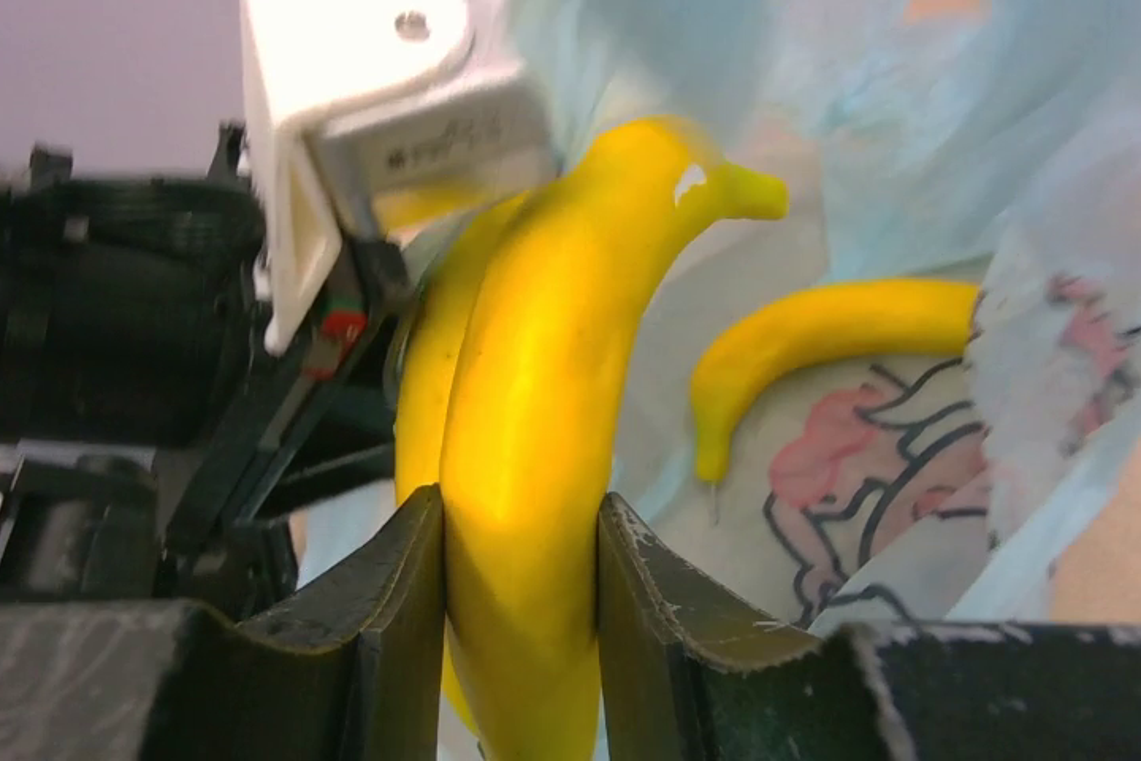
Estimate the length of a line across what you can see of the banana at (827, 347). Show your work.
Actual span ≈ 12.5 cm
Opposite edges: (694, 419), (951, 282)
Apparent span = √((951 - 694)² + (419 - 282)²) = 291 px
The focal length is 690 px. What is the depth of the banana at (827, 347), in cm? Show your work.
Depth = focal length · actual span / apparent span = 690 · 12.5 / 291 = 29.6 cm
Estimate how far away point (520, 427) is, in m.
0.120
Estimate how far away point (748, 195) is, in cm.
16.4
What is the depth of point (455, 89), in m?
0.105
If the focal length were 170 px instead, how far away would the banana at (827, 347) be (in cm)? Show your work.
Depth = focal length · actual span / apparent span = 170 · 12.5 / 291 = 7.3 cm
